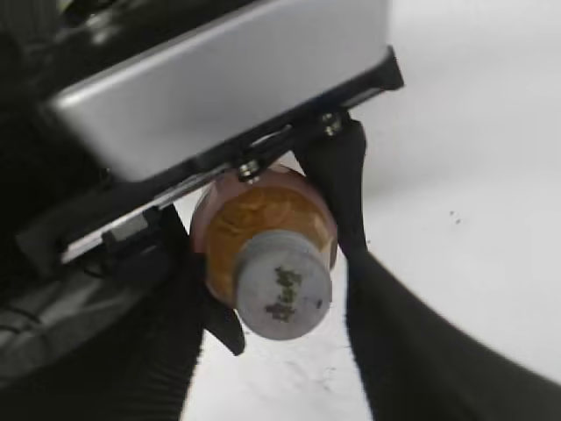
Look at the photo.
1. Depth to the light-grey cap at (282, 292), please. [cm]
12
